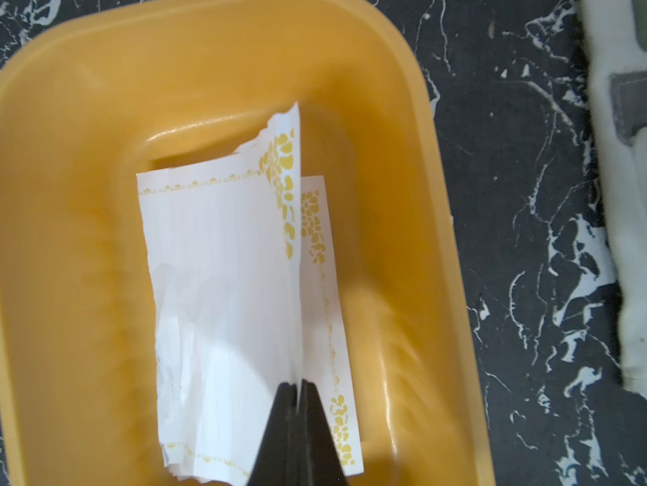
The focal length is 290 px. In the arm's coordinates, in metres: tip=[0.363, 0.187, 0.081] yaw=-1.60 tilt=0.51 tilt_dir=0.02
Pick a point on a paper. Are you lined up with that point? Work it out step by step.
Paper: at (231, 208)
Where the gripper would land: (302, 397)
Gap right in the picture ≈ -0.036 m
Gap up in the picture ≈ 0.064 m
Picture right, in the arm's axes = (cos(yaw), sin(yaw)) = (cos(-1.60), sin(-1.60)) = (-0.029, -1.000)
Picture up, in the arm's axes = (-sin(yaw), cos(yaw)) = (1.000, -0.029)
Move = gap right × picture right + gap up × picture up = -0.036 × (-0.029, -1.000) + 0.064 × (1.000, -0.029) = (0.065, 0.034) m
New position = tip + move = (0.363, 0.187) + (0.065, 0.034) = (0.428, 0.221) m
Length of the move = √(0.065² + 0.034²) = 0.073 m
Lined up (within 0.02 m)? 0.073 ≥ 0.02, so no
